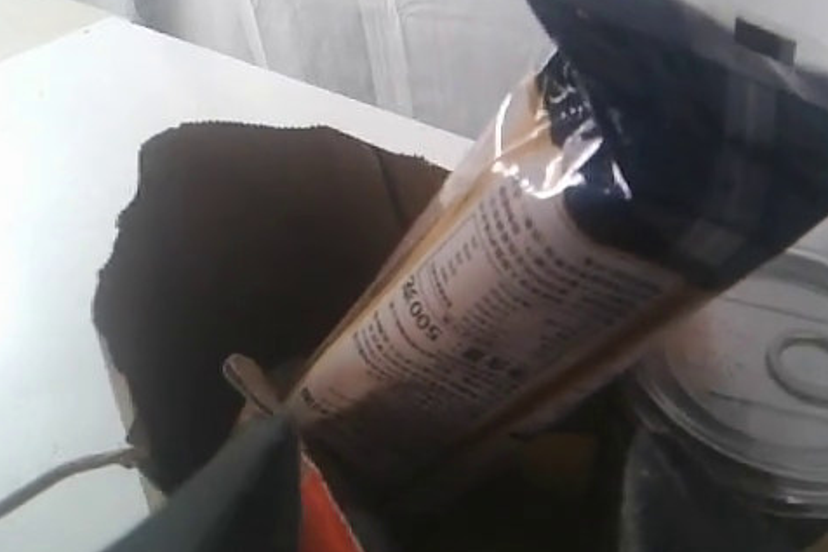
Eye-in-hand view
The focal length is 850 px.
Compared with the fingertips, the can near [802, 383] sits off to the side by 0.079 meters to the right.
The estimated depth of the can near [802, 383] from the camera is 0.199 meters.
